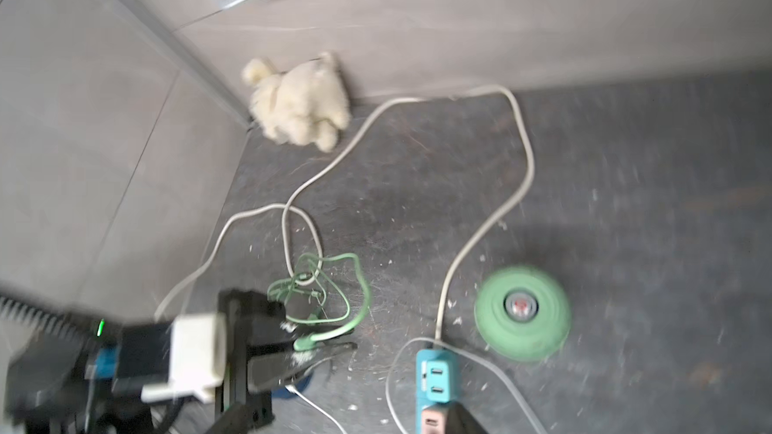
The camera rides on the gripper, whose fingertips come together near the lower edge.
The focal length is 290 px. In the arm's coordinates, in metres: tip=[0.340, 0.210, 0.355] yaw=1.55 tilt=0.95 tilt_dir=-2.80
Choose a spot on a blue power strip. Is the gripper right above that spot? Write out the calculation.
Blue power strip: pixel (436, 361)
Going straight down, the gripper lands at: (468, 389)
Gap right in the picture ≈ -0.024 m
Gap up in the picture ≈ 0.030 m
Picture right, in the arm's axes = (cos(yaw), sin(yaw)) = (cos(1.55), sin(1.55)) = (0.021, 1.000)
Picture up, in the arm's axes = (-sin(yaw), cos(yaw)) = (-1.000, 0.021)
Move = gap right · picture right + gap up · picture up = -0.024 · (0.021, 1.000) + 0.030 · (-1.000, 0.021) = (-0.031, -0.023) m
Target = tip + move = (0.340, 0.210) + (-0.031, -0.023) = (0.309, 0.187) m
Length of the move = √((-0.031)² + (-0.023)²) = 0.039 m
Lined up (within 0.02 m)? 0.039 ≥ 0.02, so no
